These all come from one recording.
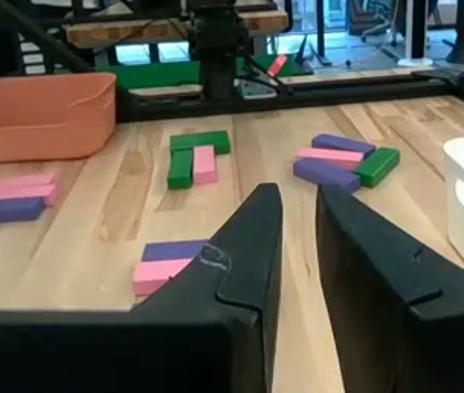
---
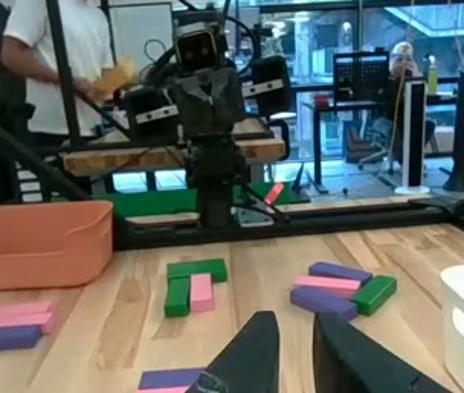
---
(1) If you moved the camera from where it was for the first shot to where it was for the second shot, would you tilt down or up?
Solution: up
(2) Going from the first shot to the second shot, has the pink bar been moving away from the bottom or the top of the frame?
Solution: the top
